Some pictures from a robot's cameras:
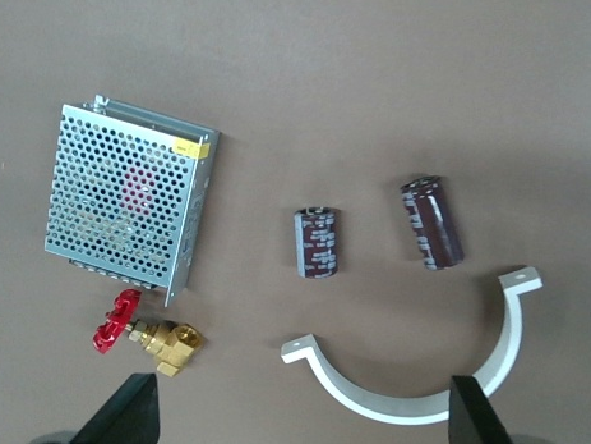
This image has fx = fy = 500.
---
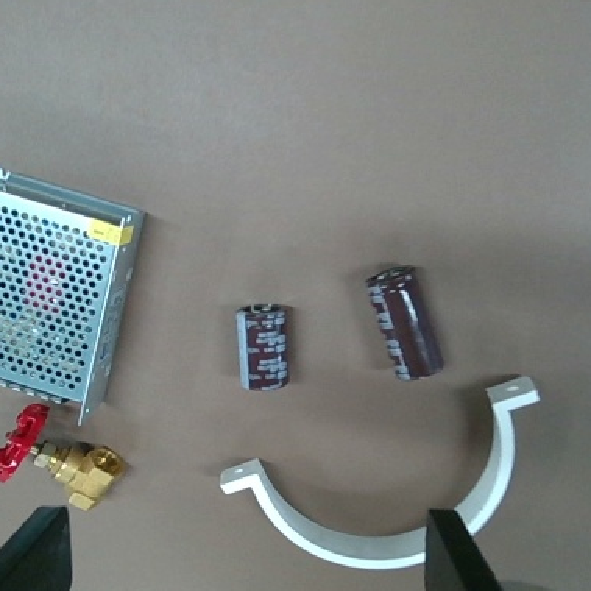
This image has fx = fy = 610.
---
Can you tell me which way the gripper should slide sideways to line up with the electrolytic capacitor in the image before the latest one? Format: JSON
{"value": "right"}
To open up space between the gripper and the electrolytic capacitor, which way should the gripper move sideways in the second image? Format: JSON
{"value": "left"}
